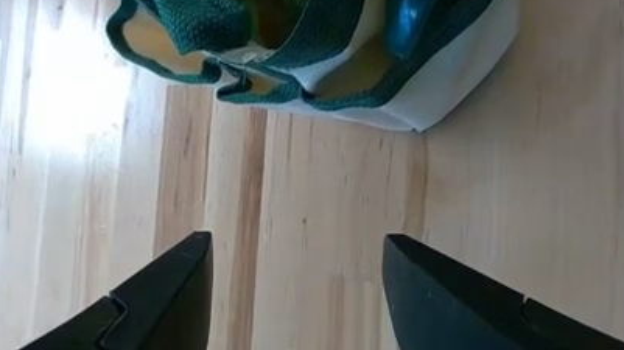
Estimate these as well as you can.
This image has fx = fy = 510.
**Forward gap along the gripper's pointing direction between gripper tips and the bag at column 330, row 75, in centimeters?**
6.4 centimetres

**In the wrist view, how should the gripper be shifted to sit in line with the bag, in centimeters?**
1.5 centimetres to the right, 3.0 centimetres up

